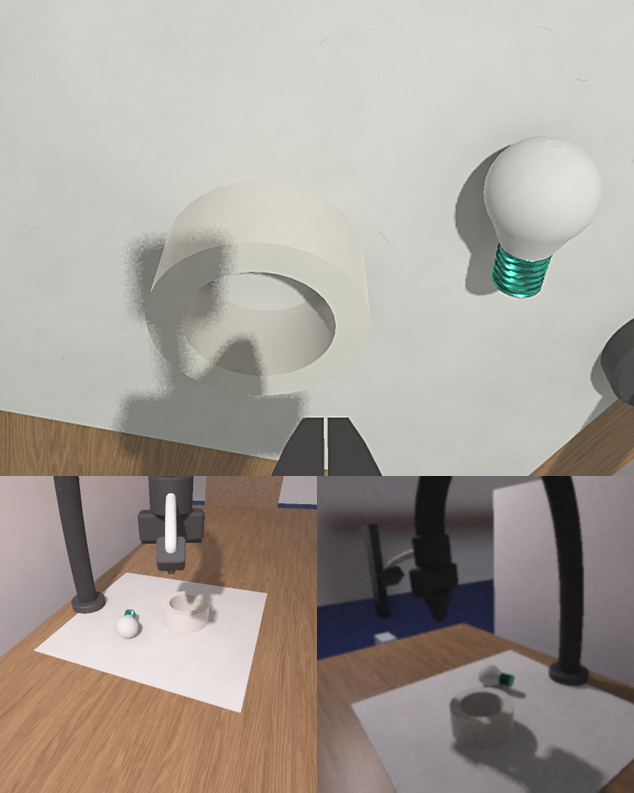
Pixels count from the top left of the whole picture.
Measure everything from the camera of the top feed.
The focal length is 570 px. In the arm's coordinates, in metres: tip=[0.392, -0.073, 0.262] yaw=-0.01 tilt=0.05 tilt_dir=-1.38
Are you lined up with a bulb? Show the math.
Bulb: at (538, 207)
Going straight down, the gripper lands at: (317, 85)
Gap right in the picture ≈ 0.092 m
Gap up in the picture ≈ -0.035 m
Picture right, in the arm's axes = (cos(yaw), sin(yaw)) = (cos(-0.01), sin(-0.01)) = (1.000, -0.010)
Picture up, in the arm's axes = (-sin(yaw), cos(yaw)) = (0.010, 1.000)
Move = gap right × picture right + gap up × picture up = 0.092 × (1.000, -0.010) + (-0.035) × (0.010, 1.000) = (0.092, -0.036) m
Target = tip + move = (0.392, -0.073) + (0.092, -0.036) = (0.484, -0.109) m
Length of the move = √(0.092² + (-0.036)²) = 0.099 m
Lined up (within 0.02 m)? 0.099 ≥ 0.02, so no
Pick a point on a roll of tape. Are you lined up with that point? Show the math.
Roll of tape: at (257, 337)
Going straight down, the gripper lands at: (317, 85)
Gap right in the picture ≈ -0.037 m
Gap up in the picture ≈ -0.143 m
Picture right, in the arm's axes = (cos(yaw), sin(yaw)) = (cos(-0.01), sin(-0.01)) = (1.000, -0.010)
Picture up, in the arm's axes = (-sin(yaw), cos(yaw)) = (0.010, 1.000)
Move = gap right × picture right + gap up × picture up = -0.037 × (1.000, -0.010) + (-0.143) × (0.010, 1.000) = (-0.038, -0.143) m
Target = tip + move = (0.392, -0.073) + (-0.038, -0.143) = (0.354, -0.216) m
Length of the move = √((-0.038)² + (-0.143)²) = 0.148 m
Lined up (within 0.02 m)? 0.148 ≥ 0.02, so no
